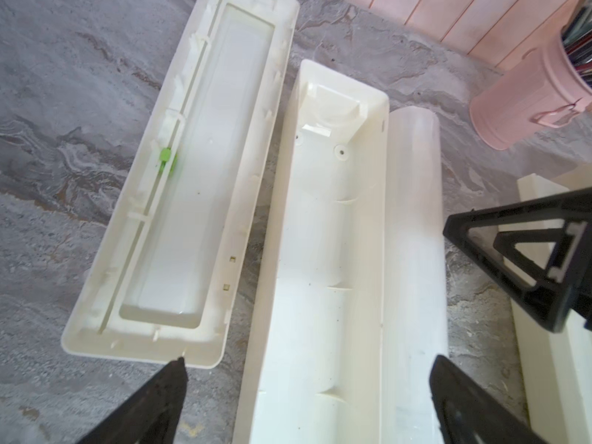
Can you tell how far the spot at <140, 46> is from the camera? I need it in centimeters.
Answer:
Around 24.6 cm.
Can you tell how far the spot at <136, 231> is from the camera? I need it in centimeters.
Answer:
Around 19.3 cm.
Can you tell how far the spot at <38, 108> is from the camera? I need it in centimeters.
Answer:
Around 20.8 cm.
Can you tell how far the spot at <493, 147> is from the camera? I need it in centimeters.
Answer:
Around 36.3 cm.
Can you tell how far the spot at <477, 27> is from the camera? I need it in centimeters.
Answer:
Around 40.8 cm.
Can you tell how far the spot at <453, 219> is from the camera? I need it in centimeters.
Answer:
Around 16.6 cm.
